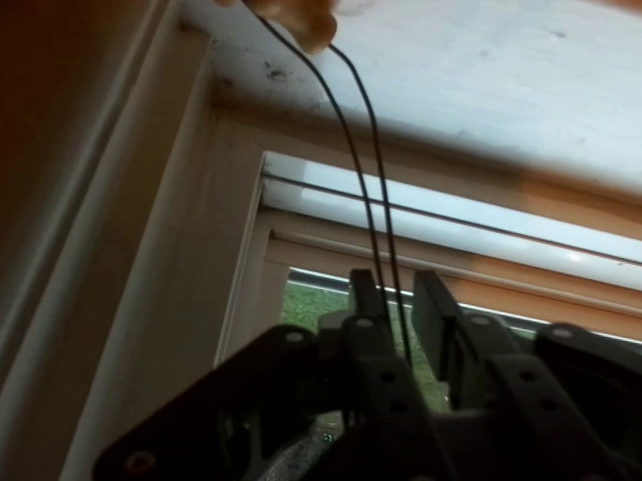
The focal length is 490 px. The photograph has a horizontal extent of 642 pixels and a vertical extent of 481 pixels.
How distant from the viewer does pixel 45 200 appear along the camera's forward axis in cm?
11.2

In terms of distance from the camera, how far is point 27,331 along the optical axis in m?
0.106

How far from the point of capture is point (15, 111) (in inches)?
4.59

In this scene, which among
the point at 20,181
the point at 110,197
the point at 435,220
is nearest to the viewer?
the point at 20,181

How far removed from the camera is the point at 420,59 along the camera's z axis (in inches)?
7.43

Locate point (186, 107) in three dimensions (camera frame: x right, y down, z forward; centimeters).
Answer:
(-4.7, -4.7, 17.2)

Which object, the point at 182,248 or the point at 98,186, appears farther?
the point at 182,248

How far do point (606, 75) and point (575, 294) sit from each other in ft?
0.460

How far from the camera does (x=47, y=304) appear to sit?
113 millimetres

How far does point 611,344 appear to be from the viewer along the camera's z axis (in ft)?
0.387

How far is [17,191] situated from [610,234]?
253 millimetres

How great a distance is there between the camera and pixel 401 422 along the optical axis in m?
0.083

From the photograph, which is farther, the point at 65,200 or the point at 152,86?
the point at 152,86

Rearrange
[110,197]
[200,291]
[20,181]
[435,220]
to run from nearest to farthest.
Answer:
[20,181] → [110,197] → [200,291] → [435,220]

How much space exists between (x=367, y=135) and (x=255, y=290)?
8.9 centimetres

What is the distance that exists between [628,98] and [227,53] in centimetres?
15.8

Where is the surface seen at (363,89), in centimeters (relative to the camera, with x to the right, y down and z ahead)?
(1.7, -6.2, 20.3)

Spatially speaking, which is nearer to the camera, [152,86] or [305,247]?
[152,86]

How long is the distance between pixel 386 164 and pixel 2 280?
0.166 metres

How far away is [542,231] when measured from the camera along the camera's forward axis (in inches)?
9.86

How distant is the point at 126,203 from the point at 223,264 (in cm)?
5.2

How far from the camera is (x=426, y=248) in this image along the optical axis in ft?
0.876

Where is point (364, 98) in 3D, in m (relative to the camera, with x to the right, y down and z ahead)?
(0.018, -0.059, 0.206)
